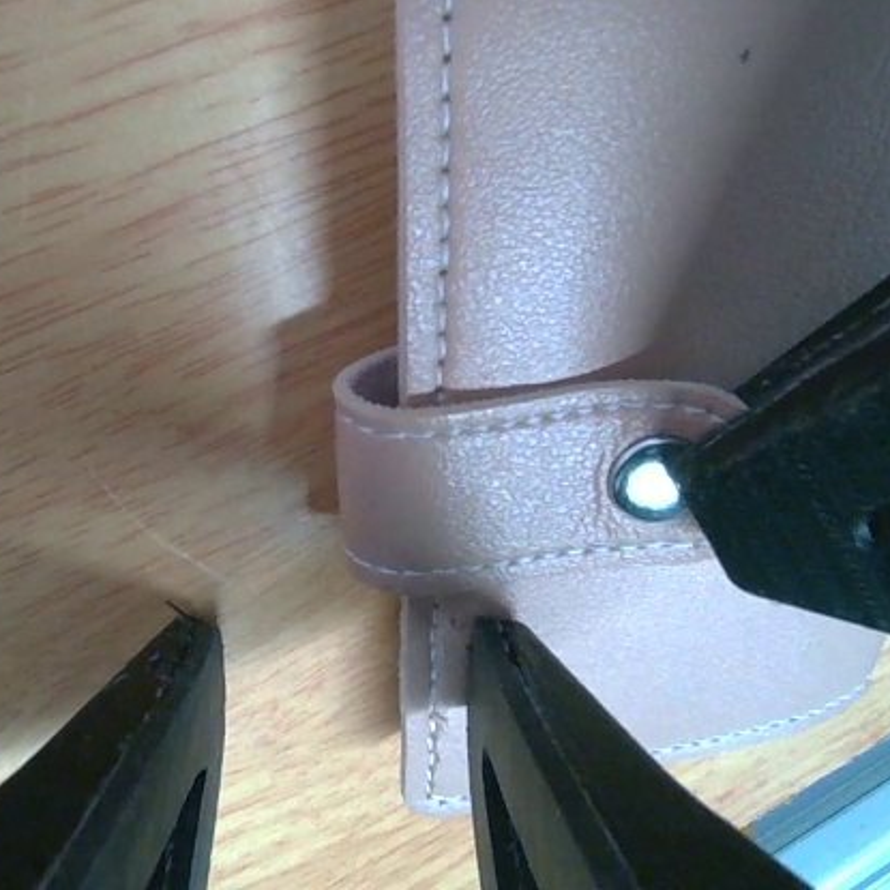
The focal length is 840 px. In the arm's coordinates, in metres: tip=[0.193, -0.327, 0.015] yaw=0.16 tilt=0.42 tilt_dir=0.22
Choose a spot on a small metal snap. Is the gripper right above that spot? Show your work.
Small metal snap: pixel (648, 492)
Going straight down, the gripper lands at: (319, 625)
Gap right in the picture: about 0.026 m
Gap up in the picture: about 0.026 m
Picture right, in the arm's axes = (cos(yaw), sin(yaw)) = (cos(0.16), sin(0.16)) = (0.987, 0.159)
Picture up, in the arm's axes = (-sin(yaw), cos(yaw)) = (-0.159, 0.987)
Move = gap right * picture right + gap up * picture up = 0.026 * (0.987, 0.159) + 0.026 * (-0.159, 0.987) = (0.022, 0.030) m
Goal = tip + move = (0.193, -0.327) + (0.022, 0.030) = (0.215, -0.297) m
Distance to move = sqrt(0.022^2 + 0.030^2) = 0.037 m
Lined up (within 0.02 m)? 0.037 >= 0.02, so no
